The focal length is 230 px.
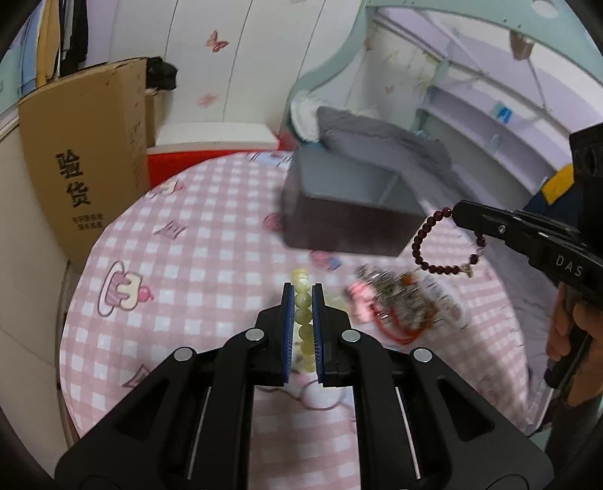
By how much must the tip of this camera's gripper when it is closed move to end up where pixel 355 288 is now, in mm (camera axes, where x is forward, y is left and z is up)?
(68, -47, -15)

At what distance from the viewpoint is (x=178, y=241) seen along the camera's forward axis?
0.644 feet

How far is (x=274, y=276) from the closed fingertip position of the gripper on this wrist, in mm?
76

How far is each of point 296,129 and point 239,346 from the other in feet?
4.20

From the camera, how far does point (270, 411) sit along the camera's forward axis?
0.12m

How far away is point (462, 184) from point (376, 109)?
824 mm

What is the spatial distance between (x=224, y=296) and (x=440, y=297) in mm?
233

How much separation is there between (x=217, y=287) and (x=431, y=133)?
2.07m

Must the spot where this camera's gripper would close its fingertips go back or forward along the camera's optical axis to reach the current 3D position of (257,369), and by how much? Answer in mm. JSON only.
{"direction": "back", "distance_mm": 65}

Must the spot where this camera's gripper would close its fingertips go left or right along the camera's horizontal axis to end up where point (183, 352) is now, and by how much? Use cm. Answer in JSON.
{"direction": "left", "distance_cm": 4.0}

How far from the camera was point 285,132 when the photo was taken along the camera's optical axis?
52.75 inches

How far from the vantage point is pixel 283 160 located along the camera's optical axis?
349mm

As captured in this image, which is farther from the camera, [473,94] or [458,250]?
[473,94]

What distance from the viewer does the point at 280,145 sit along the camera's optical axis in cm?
125.5

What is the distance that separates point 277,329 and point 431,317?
0.638 ft

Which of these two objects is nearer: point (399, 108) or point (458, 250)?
point (458, 250)

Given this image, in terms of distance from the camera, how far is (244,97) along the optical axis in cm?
116.2

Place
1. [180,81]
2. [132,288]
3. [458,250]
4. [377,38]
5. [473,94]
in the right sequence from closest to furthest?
1. [132,288]
2. [458,250]
3. [180,81]
4. [377,38]
5. [473,94]

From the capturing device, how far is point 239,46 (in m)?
0.92

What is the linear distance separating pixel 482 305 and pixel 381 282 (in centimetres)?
17.7

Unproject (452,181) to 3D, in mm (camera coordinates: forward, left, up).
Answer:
(1151, -883, 303)

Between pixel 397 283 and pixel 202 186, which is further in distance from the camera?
pixel 202 186

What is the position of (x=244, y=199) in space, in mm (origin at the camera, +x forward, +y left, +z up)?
(264, 68, 38)

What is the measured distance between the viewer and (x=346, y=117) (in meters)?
1.19

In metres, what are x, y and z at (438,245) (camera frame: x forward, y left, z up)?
(0.312, -0.206, -0.019)

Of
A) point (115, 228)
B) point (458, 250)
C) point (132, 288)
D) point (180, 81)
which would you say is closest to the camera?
point (132, 288)

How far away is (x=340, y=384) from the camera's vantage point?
0.07 metres
